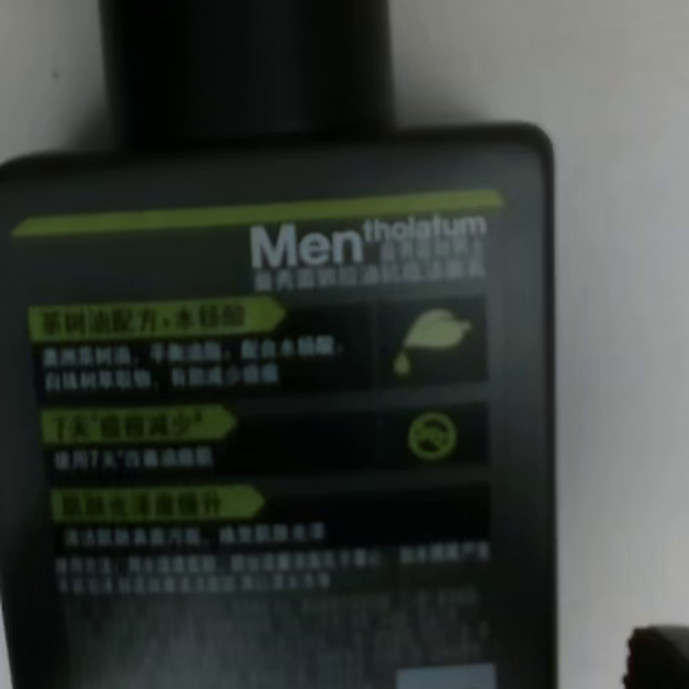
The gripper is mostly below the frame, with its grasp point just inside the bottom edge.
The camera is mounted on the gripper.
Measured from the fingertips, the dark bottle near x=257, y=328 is 4.0 cm away.
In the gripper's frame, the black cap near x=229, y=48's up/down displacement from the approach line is 6.5 cm up.
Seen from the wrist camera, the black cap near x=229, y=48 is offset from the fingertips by 0.7 cm to the left.
